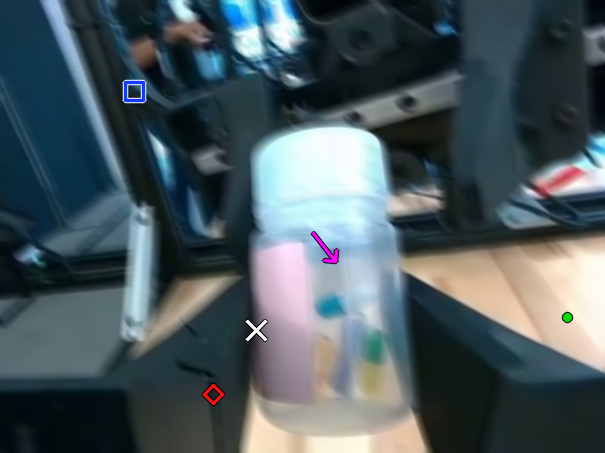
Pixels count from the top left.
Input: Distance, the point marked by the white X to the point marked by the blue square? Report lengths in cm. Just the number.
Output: 39.9
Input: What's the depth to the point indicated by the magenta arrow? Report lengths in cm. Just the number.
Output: 8.2
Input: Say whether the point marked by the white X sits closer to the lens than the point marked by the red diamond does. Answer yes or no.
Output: no
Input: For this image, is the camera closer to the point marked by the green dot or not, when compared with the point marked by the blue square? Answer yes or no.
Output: yes
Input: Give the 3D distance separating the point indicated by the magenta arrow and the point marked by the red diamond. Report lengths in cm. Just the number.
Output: 3.4
